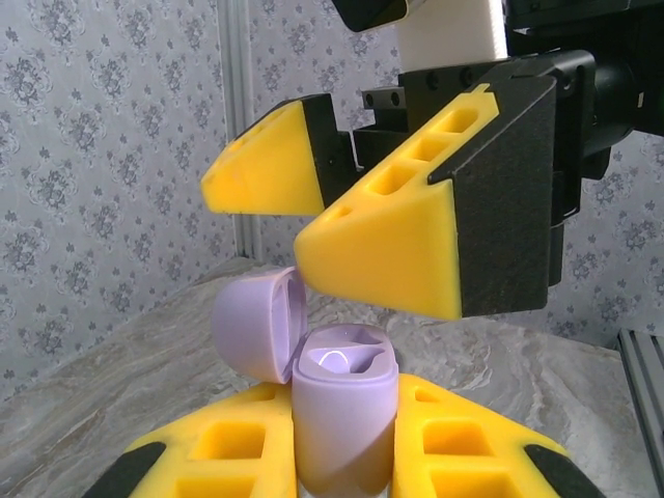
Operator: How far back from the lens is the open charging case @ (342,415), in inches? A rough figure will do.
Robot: About 3 inches.
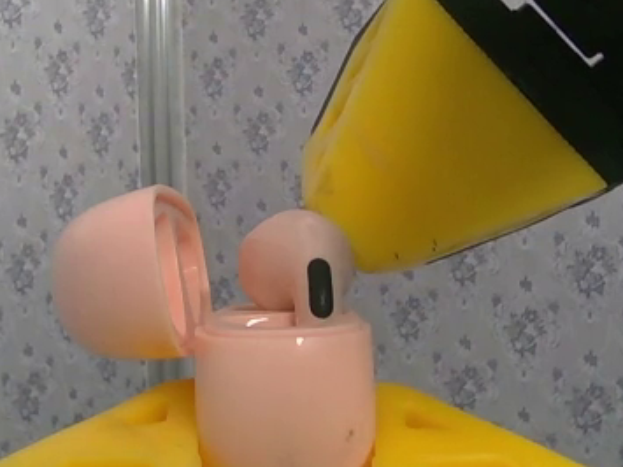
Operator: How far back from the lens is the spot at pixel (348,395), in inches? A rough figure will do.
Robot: About 3 inches.
